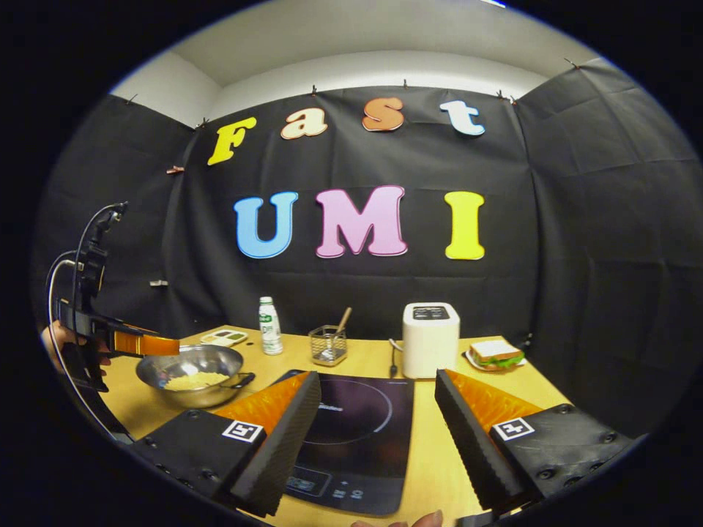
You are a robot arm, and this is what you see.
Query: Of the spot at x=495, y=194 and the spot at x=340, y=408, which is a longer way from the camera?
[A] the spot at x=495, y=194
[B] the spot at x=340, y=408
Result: A
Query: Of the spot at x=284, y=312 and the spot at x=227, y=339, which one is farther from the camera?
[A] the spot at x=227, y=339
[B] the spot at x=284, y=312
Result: B
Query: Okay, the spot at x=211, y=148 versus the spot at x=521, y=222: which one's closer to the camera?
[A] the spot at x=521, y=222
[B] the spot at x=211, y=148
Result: A
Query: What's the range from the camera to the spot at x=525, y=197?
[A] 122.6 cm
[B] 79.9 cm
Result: B
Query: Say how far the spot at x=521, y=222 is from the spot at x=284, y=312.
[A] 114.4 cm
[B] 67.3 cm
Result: A
